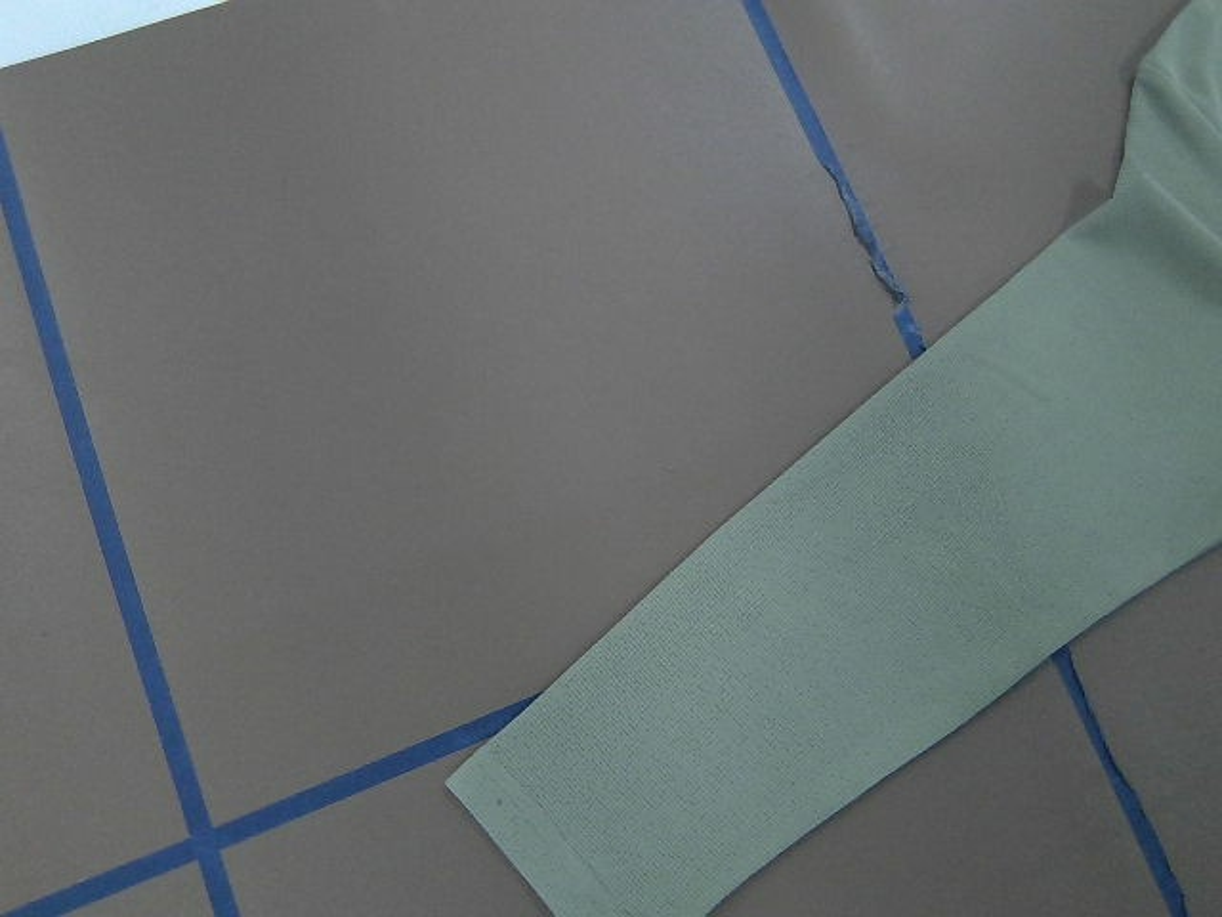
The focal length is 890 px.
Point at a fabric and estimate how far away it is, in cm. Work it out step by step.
Location: (1024, 482)
Endpoints: (848, 418), (1073, 633)
Apparent size = sqrt((1073 - 848)^2 + (633 - 418)^2) = 311 px
True size ≈ 15.2 cm
Distance from the camera = focal length * true size / apparent size = 890 * 15.2 / 311 = 43.5 cm
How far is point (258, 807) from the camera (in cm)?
39.7
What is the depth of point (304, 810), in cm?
39.8
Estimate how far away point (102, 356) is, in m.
0.431
